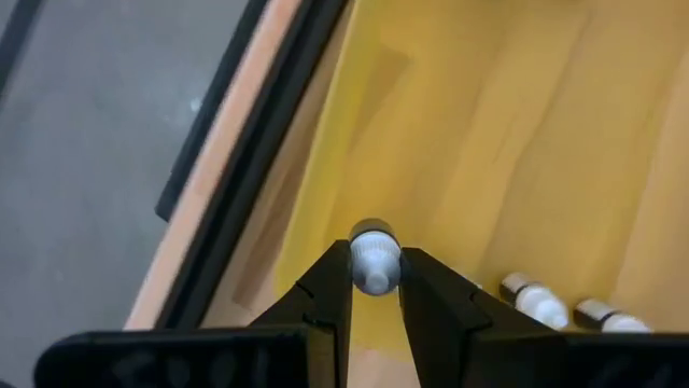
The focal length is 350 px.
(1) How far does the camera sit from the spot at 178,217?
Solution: about 20.3 cm
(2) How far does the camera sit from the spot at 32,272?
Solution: about 111.7 cm
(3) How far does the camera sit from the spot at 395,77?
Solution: about 20.1 cm
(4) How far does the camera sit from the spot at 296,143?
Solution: about 20.2 cm
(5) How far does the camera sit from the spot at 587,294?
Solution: about 19.7 cm
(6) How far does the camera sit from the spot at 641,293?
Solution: about 19.6 cm
